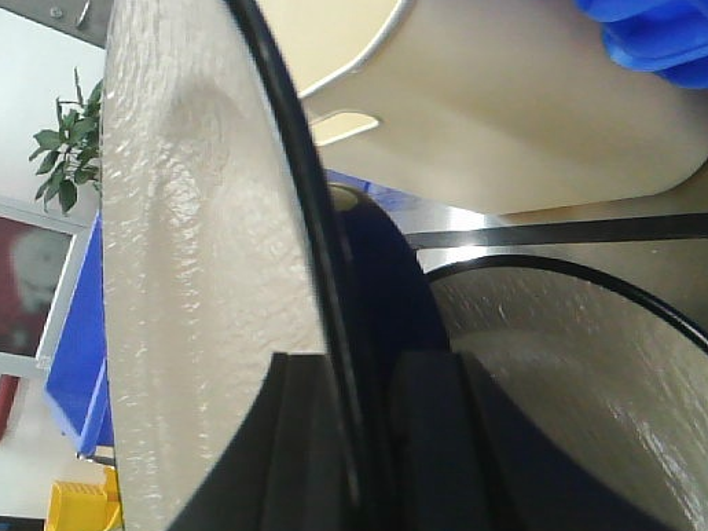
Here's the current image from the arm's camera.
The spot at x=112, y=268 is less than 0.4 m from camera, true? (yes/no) yes
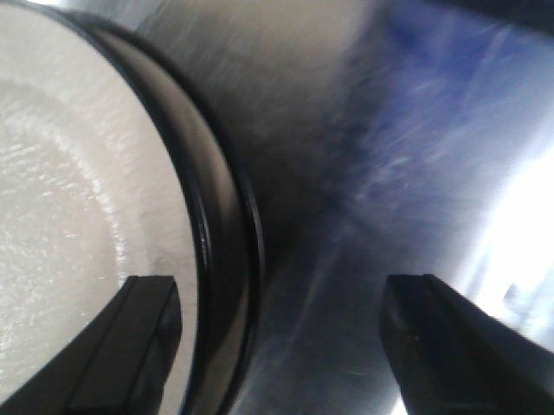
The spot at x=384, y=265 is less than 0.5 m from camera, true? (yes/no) yes
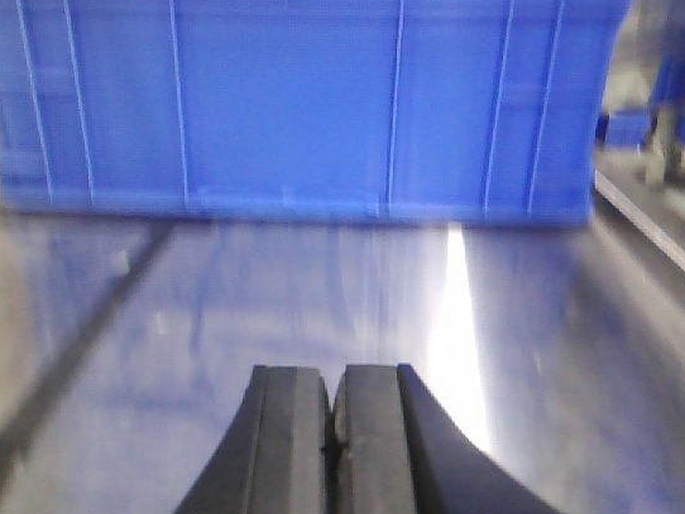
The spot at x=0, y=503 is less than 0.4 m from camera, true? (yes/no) yes
